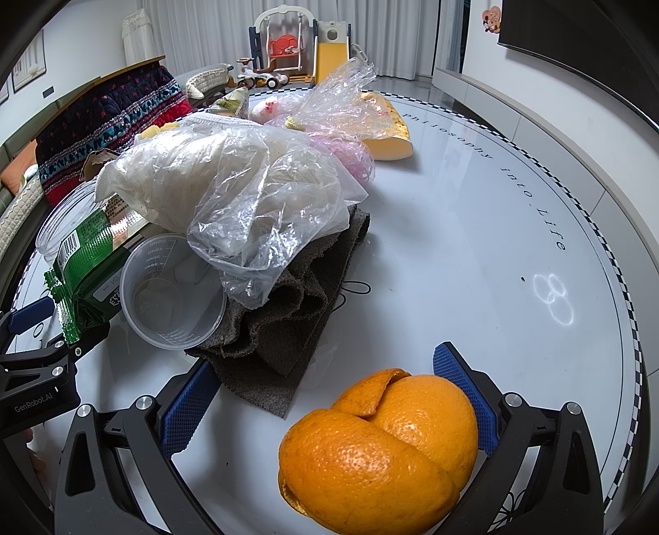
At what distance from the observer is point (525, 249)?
15.7cm

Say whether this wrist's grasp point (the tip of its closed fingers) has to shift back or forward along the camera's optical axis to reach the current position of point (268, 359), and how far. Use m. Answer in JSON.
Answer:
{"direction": "back", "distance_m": 0.027}

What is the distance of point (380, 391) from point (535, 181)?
1.081ft

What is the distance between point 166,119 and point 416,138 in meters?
1.783

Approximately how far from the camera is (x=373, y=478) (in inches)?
1.86

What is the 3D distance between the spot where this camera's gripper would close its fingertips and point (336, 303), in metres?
0.023

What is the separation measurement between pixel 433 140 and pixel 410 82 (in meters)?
3.472

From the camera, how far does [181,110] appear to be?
49.51 inches

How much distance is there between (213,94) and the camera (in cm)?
165.7

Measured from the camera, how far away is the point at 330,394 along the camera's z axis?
10.5cm

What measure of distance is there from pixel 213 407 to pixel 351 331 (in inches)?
3.06

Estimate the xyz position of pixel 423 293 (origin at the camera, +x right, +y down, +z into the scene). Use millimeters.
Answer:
(53, 9, 135)

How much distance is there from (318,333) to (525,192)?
0.879 feet

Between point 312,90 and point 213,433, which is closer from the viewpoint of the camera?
point 213,433

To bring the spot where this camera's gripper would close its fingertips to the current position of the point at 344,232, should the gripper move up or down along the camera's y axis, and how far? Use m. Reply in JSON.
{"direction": "up", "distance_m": 0.061}

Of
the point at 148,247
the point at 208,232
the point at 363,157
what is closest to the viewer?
the point at 208,232

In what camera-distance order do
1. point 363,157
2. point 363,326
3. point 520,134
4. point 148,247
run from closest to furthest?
point 148,247
point 363,326
point 363,157
point 520,134

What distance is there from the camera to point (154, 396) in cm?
9.8

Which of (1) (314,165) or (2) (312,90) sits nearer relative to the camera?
(1) (314,165)

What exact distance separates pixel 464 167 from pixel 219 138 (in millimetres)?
246

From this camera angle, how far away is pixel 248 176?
80 mm

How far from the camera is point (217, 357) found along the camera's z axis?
10.4cm

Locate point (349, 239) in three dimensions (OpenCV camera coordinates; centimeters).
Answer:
(1.1, -2.1, 13.5)

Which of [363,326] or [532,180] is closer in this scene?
[363,326]

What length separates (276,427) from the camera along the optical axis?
9.6 centimetres

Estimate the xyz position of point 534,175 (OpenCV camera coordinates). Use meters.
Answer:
(0.276, -0.138, 0.236)

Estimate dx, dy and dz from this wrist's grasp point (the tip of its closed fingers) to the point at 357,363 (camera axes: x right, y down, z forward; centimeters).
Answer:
(1.2, 0.4, -1.6)
